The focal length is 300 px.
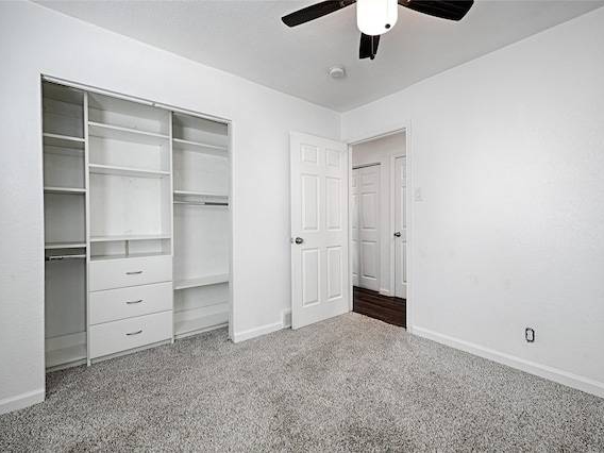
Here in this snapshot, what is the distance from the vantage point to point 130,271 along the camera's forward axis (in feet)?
8.75

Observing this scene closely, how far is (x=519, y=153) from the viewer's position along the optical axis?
2253 millimetres

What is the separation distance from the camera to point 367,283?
4973mm

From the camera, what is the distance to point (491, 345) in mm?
2434

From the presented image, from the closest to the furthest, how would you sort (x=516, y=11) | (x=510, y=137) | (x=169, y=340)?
1. (x=516, y=11)
2. (x=510, y=137)
3. (x=169, y=340)

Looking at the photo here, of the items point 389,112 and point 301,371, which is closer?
point 301,371

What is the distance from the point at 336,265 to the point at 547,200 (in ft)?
6.98

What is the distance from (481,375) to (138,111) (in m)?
3.58

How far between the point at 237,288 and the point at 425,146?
2.28 metres

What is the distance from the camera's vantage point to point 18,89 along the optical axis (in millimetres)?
1969

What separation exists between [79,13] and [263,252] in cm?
226

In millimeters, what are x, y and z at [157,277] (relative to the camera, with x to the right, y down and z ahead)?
(-1294, 457, 2810)

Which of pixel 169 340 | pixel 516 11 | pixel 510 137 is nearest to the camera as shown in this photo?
pixel 516 11

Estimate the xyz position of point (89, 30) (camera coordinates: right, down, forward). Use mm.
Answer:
(-1480, -1374, 2204)

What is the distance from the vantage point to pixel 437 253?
2814 mm

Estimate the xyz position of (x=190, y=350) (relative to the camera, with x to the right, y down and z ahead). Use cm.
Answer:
(-99, 111, 276)

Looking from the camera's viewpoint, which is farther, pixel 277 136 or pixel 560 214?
pixel 277 136

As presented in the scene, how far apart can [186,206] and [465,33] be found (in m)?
2.99

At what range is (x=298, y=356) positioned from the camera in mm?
2573

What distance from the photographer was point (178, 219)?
3.35 m

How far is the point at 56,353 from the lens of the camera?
8.47 feet

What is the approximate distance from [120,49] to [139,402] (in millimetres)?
2483

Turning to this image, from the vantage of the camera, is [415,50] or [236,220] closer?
[415,50]
